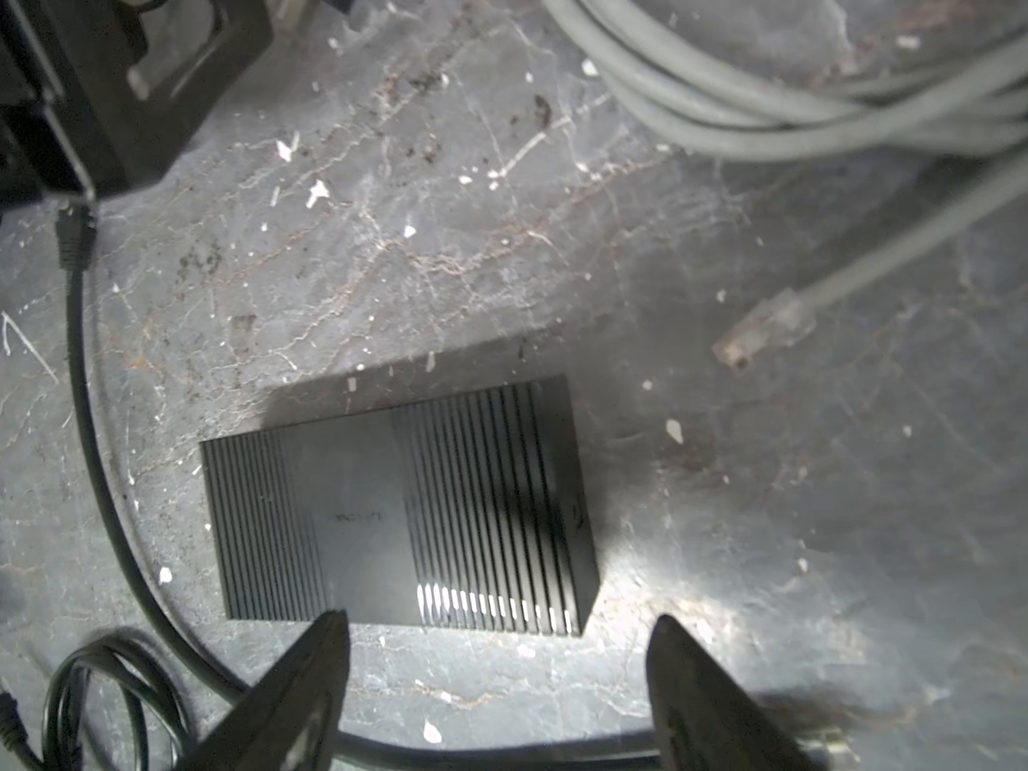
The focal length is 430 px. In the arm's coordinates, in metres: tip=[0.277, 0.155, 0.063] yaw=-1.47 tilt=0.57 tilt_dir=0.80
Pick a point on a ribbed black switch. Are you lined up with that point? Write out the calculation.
Ribbed black switch: at (401, 514)
Going straight down, the gripper lands at: (531, 577)
Error right in the image ≈ -0.043 m
Error up in the image ≈ 0.011 m
Image right, in the arm's axes = (cos(yaw), sin(yaw)) = (cos(-1.47), sin(-1.47)) = (0.101, -0.995)
Image up, in the arm's axes = (-sin(yaw), cos(yaw)) = (0.995, 0.101)
Move = error right · image right + error up · image up = -0.043 · (0.101, -0.995) + 0.011 · (0.995, 0.101) = (0.007, 0.044) m
Goal = tip + move = (0.277, 0.155) + (0.007, 0.044) = (0.284, 0.199) m
Length of the move = √(0.007² + 0.044²) = 0.045 m
Lined up (within 0.02 m)? 0.045 ≥ 0.02, so no
